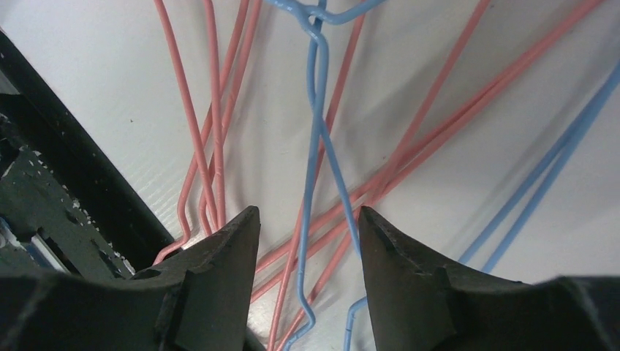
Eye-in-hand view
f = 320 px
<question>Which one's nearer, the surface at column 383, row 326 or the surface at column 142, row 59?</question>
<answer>The surface at column 383, row 326.</answer>
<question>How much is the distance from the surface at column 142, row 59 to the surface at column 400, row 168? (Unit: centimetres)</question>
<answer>15.9 cm.</answer>
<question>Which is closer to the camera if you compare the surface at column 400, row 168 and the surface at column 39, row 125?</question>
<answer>The surface at column 400, row 168.</answer>
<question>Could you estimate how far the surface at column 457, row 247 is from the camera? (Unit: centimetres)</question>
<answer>16.4 cm.</answer>
